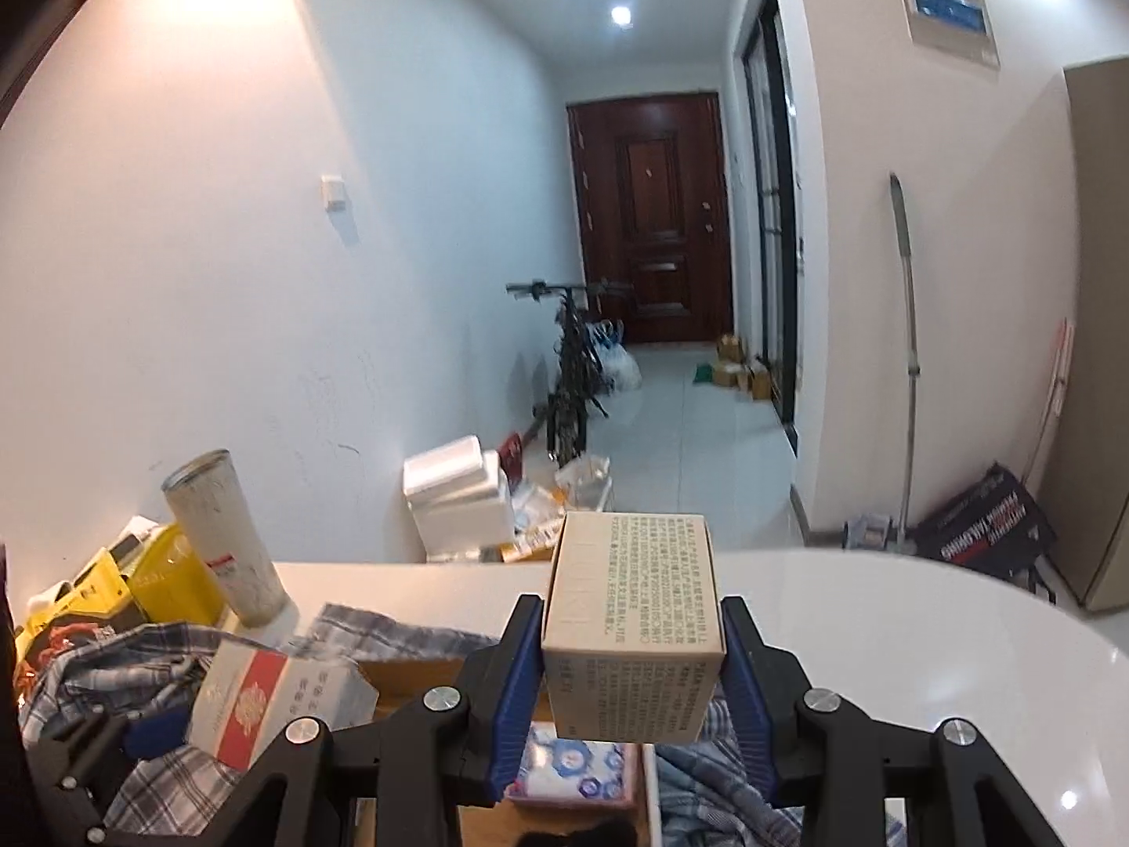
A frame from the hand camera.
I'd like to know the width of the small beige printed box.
4 centimetres.
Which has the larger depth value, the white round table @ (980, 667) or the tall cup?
The tall cup.
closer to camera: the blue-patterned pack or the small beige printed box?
The small beige printed box.
